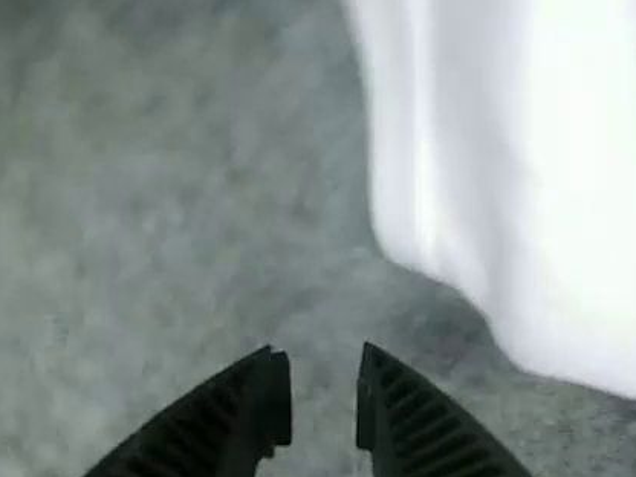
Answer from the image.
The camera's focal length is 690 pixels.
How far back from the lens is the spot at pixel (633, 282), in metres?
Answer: 0.140 m.
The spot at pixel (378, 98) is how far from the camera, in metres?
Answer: 0.128 m.
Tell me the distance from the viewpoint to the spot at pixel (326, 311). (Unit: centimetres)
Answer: 15.0 cm.
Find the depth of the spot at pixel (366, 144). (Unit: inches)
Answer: 5.2 in.
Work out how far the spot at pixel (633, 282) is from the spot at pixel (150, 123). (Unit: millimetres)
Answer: 101 mm.
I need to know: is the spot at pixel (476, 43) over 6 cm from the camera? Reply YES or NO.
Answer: YES.
